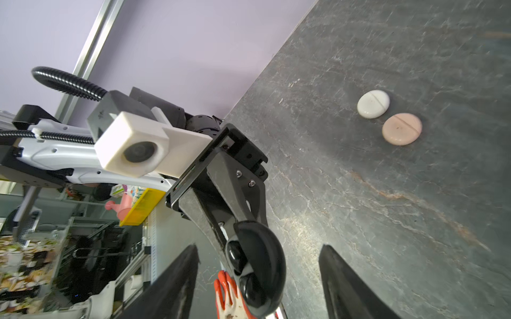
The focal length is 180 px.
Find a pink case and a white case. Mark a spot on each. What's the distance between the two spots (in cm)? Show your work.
Pink case: pixel (402, 129), depth ≈ 28.1 cm
White case: pixel (373, 104), depth ≈ 32.1 cm
Difference in the image plane ≈ 5.1 cm
Depth difference = 32.1 - 28.1 = 4.0 cm
Total distance = √(difference in the image plane² + depth difference²) = √(5.1² + 4.0²) = 6.5 cm
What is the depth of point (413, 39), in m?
0.330
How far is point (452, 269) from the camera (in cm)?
22.0
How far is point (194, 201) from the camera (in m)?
0.154
